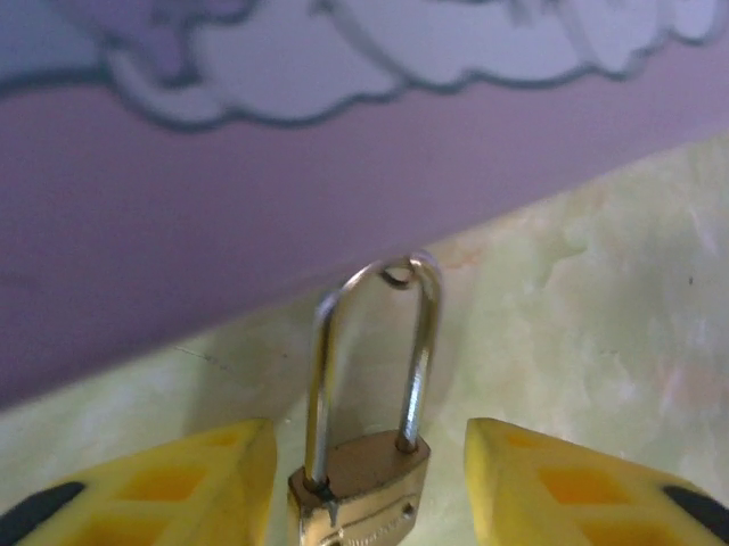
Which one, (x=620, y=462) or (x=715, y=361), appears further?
(x=715, y=361)

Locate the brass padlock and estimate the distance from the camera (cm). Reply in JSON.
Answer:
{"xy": [358, 495], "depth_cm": 8.4}

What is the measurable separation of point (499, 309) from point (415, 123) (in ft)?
0.37

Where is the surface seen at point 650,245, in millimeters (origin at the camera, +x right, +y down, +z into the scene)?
(113, -11, 175)

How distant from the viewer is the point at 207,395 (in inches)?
3.68

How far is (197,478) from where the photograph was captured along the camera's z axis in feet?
0.23

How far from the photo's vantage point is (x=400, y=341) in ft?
0.38

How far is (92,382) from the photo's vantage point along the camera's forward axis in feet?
0.28

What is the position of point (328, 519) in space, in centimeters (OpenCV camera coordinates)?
(-0.7, 4.6, 8.2)

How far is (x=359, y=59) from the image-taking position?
0.098 ft

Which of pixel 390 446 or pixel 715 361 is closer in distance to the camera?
pixel 390 446

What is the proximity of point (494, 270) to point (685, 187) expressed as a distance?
0.394ft

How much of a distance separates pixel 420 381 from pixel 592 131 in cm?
5.8

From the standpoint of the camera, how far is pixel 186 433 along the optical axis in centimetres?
9.1

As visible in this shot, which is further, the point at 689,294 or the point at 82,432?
the point at 689,294

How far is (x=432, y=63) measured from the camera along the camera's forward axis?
3.3 cm

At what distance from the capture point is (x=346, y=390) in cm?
10.8

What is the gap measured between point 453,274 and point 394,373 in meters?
0.03
